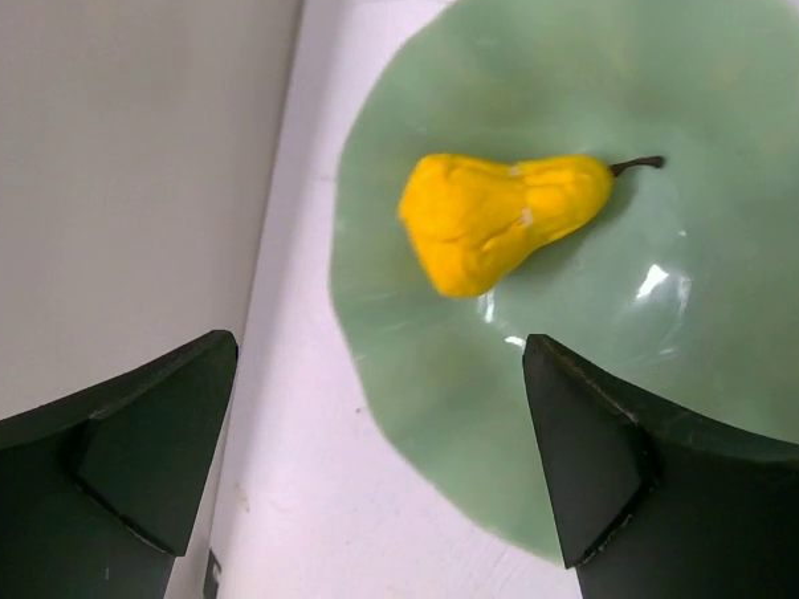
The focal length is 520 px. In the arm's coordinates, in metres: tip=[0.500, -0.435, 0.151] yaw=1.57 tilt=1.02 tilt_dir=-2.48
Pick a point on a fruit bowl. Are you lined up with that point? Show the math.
Fruit bowl: at (689, 290)
Spot straight below the gripper: (586, 292)
Gap right in the picture ≈ 0.044 m
Gap up in the picture ≈ 0.006 m
Picture right, in the arm's axes = (cos(yaw), sin(yaw)) = (cos(1.57), sin(1.57)) = (0.001, 1.000)
Picture up, in the arm's axes = (-sin(yaw), cos(yaw)) = (-1.000, 0.001)
Move = gap right × picture right + gap up × picture up = 0.044 × (0.001, 1.000) + 0.006 × (-1.000, 0.001) = (-0.006, 0.044) m
New position = tip + move = (0.500, -0.435) + (-0.006, 0.044) = (0.494, -0.391) m
Length of the move = √((-0.006)² + 0.044²) = 0.044 m
Lined up (within 0.02 m)? 0.044 ≥ 0.02, so no
